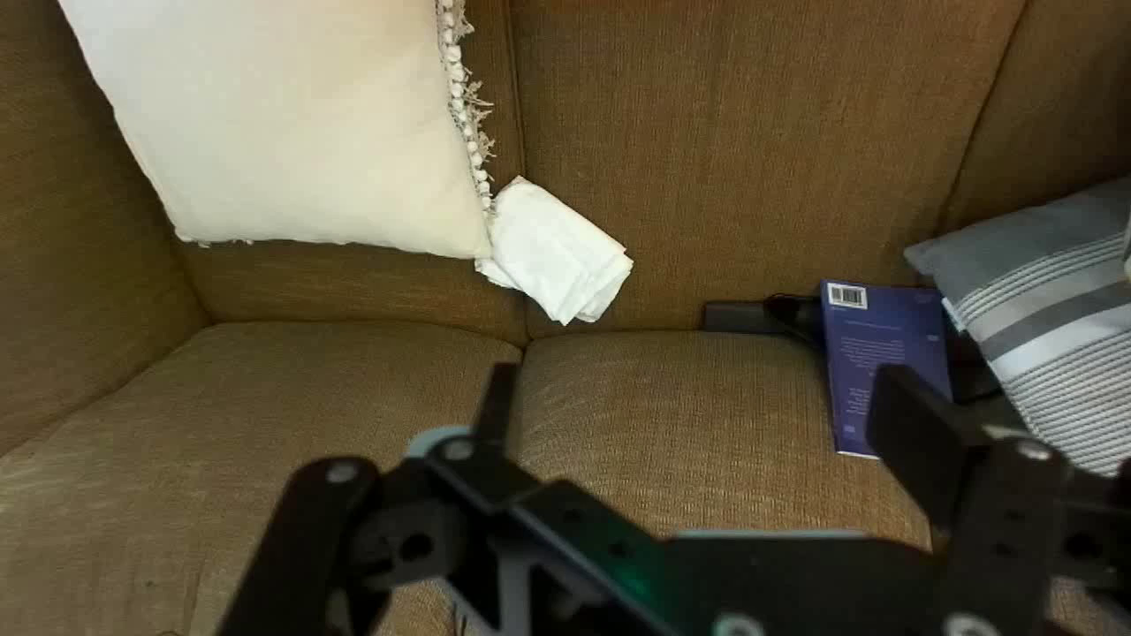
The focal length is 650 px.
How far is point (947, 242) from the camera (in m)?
0.73
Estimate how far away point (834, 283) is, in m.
0.82
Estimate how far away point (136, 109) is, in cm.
74.2
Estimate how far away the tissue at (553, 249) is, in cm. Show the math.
Physical span ≈ 12.9 cm
Edges: (526, 293), (577, 212)
Apparent span = √((577 - 526)² + (293 - 212)²) = 96 px
Distance from the camera = focal length · physical span / apparent span = 650 · 12.9 / 96 = 87.3 cm
